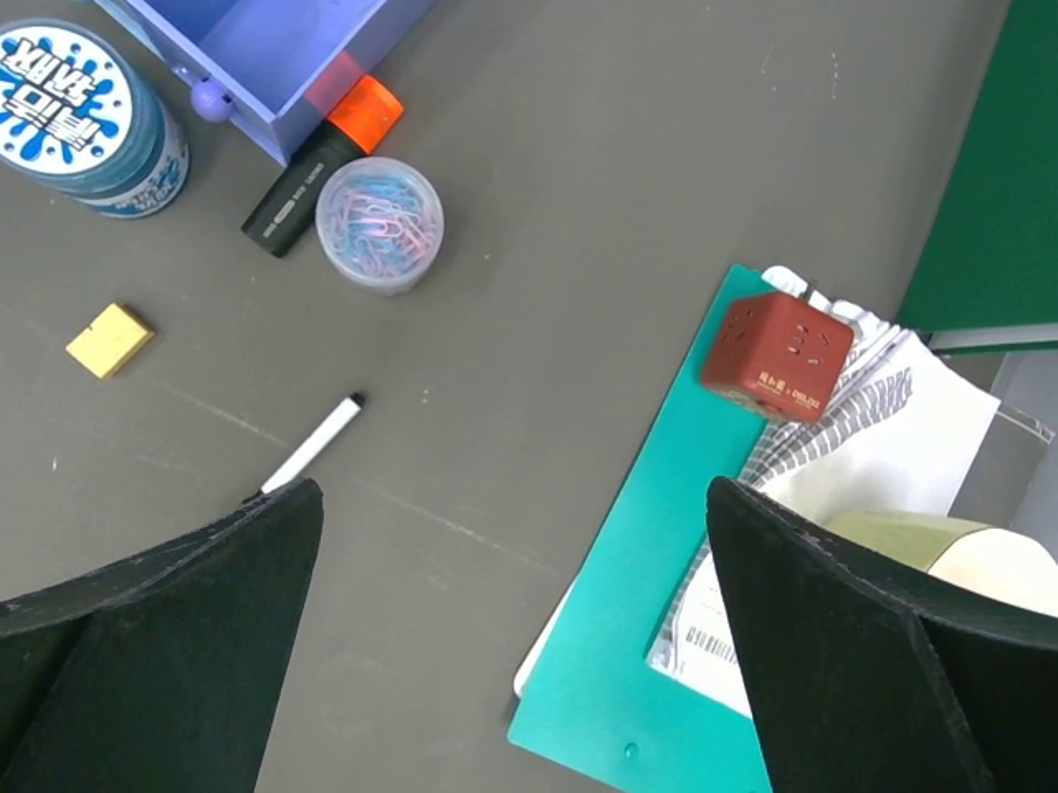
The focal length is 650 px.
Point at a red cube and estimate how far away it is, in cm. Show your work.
Position in the image: (781, 351)
Endpoints: (721, 330), (835, 381)
Size in the image = √((835 − 721)² + (381 − 330)²) = 125 px
Actual size ≈ 6.9 cm
Depth = focal length × actual size ÷ size in the image = 650 × 6.9 ÷ 125 = 35.9 cm
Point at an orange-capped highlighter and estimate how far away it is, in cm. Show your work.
Position in the image: (354, 128)
Endpoints: (256, 243), (387, 89)
Size in the image = √((387 − 256)² + (243 − 89)²) = 202 px
Actual size ≈ 10.5 cm
Depth = focal length × actual size ÷ size in the image = 650 × 10.5 ÷ 202 = 33.8 cm
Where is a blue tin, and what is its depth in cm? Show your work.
Position in the image: (86, 128)
Endpoints: (50, 186), (118, 55)
Size in the image = √((118 − 50)² + (186 − 55)²) = 148 px
Actual size ≈ 6.1 cm
Depth = focal length × actual size ÷ size in the image = 650 × 6.1 ÷ 148 = 26.8 cm
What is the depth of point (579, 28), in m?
0.38
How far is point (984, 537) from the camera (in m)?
0.30
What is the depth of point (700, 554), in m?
0.40
